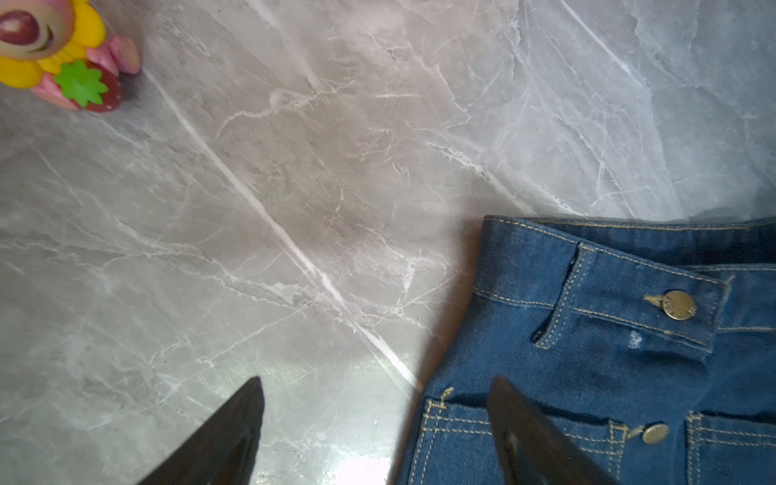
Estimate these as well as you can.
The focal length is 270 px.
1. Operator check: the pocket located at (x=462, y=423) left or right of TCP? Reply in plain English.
Right, judging by the image.
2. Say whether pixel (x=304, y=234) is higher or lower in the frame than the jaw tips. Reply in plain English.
Pixel (x=304, y=234) is higher in the frame.
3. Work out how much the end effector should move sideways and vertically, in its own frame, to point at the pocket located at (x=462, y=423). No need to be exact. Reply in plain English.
The alignment correction needed for the pocket located at (x=462, y=423) in the gripper's frame is 50 millimetres right and 72 millimetres down.
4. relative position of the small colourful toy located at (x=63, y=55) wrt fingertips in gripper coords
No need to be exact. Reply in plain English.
Travel 139 millimetres left, 102 millimetres up and 83 millimetres forward.
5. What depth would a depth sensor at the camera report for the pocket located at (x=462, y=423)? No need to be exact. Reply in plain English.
Roughly 156 millimetres.
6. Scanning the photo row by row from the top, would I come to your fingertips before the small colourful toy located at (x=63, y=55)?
No.
